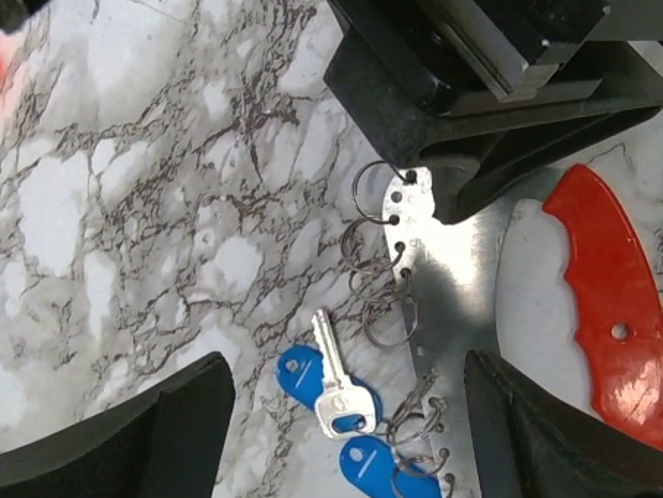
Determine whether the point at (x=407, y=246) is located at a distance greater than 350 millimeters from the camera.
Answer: No.
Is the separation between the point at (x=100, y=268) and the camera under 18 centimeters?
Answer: No.
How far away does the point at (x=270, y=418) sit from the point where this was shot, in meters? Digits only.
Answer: 0.241
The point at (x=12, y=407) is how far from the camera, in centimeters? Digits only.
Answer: 29.0
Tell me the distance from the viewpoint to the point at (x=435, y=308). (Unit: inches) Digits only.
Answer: 8.5
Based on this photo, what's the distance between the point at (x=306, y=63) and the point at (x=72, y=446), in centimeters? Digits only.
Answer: 18.0
